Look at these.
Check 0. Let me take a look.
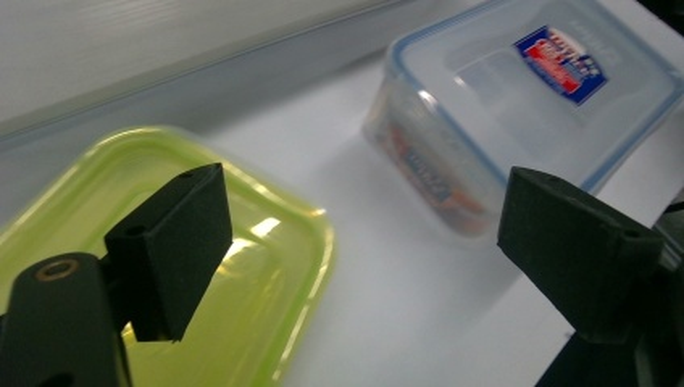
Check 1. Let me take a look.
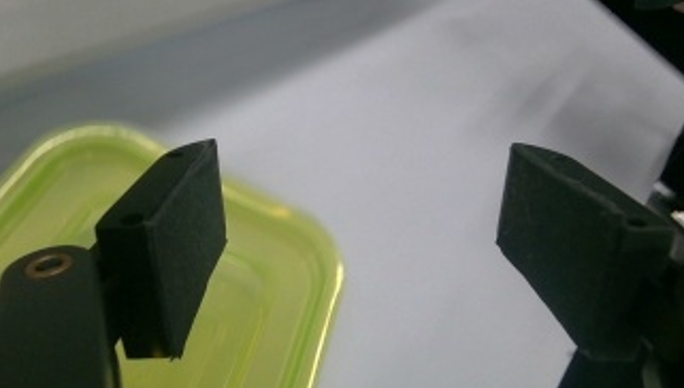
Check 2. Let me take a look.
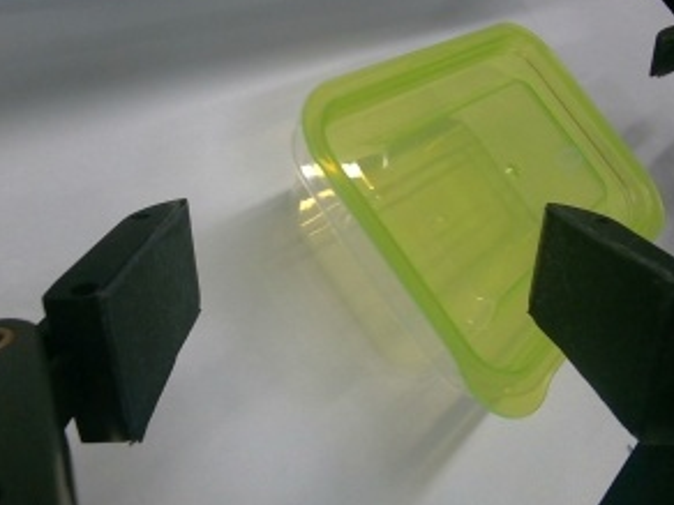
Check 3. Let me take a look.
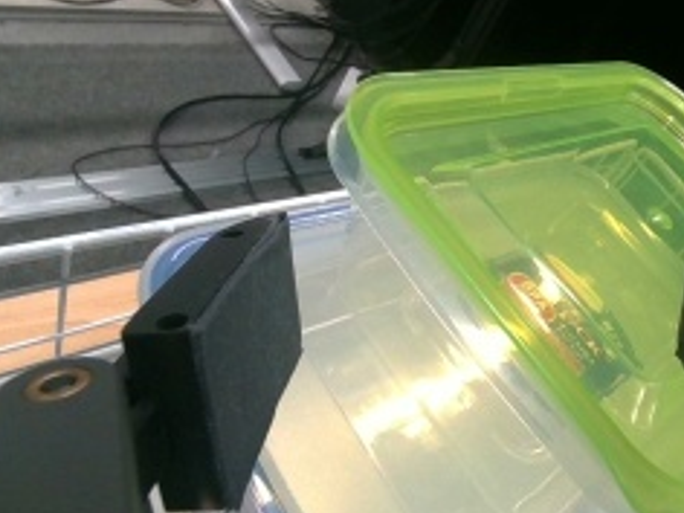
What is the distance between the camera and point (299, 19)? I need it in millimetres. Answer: 2039 millimeters.
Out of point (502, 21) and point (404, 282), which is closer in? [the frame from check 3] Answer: Point (404, 282).
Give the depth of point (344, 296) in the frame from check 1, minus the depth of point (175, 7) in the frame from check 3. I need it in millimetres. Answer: -1680 millimeters.
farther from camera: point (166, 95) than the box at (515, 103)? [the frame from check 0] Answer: Yes.
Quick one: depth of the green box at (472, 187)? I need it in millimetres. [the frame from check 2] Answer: 236 millimeters.
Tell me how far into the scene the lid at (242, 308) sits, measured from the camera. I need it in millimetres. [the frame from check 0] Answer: 173 millimeters.
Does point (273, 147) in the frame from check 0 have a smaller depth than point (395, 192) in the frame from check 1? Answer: Yes.
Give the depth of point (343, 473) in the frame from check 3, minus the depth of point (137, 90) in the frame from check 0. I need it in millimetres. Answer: -73 millimeters.
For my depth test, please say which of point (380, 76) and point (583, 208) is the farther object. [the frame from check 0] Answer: Point (380, 76).
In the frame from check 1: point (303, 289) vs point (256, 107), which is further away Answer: Point (256, 107).
